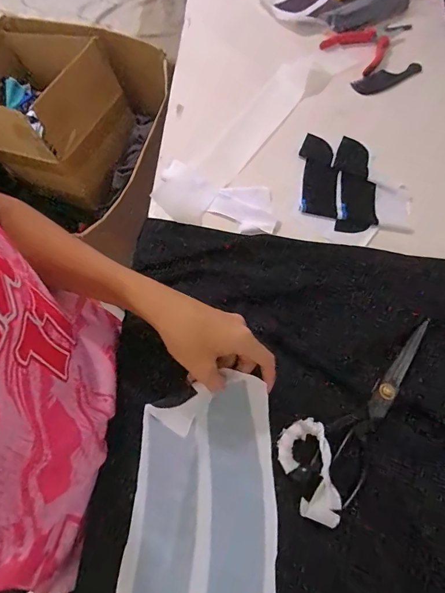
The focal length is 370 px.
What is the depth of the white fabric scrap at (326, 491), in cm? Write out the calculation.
Opposite edges: (306, 418), (331, 528)
Real span ≈ 10.9 cm
Span in the image = sqrt((331 - 306)^2 + (528 - 418)^2) = 113 px
Distance = focal length * real span / span in the image = 370 * 10.9 / 113 = 35.7 cm
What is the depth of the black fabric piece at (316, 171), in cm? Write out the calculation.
Opposite edges: (318, 136), (319, 216)
Real span ≈ 11.9 cm
Span in the image = sqrt((319 - 318)^2 + (216 - 136)^2) = 80 px
Distance = focal length * real span / span in the image = 370 * 11.9 / 80 = 55.0 cm
